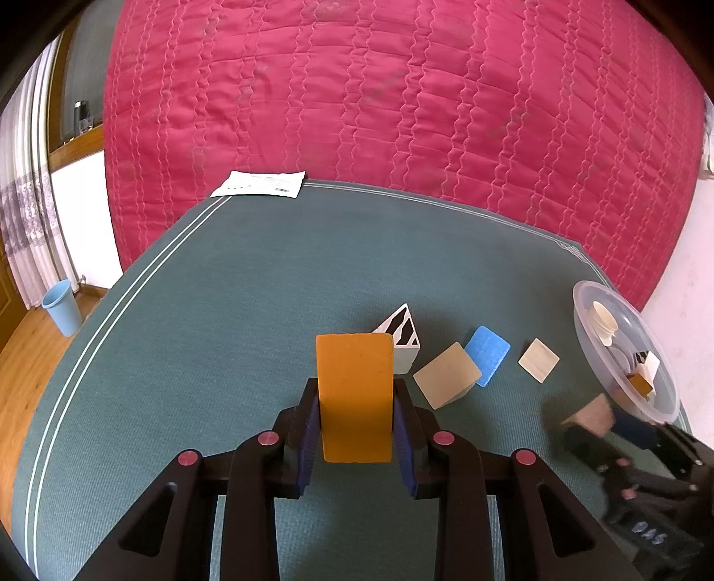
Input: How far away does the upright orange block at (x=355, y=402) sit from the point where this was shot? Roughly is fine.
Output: 10 cm
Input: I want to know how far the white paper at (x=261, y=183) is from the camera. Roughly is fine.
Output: 40 cm
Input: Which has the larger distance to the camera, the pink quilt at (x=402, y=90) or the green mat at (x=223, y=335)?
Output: the pink quilt
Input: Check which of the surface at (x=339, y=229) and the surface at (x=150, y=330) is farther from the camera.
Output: the surface at (x=339, y=229)
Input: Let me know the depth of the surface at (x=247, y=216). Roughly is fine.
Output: 33 cm
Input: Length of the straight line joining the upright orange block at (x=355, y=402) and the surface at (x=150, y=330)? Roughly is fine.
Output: 18 cm
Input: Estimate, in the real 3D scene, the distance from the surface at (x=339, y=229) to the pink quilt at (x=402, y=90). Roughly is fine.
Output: 30 cm
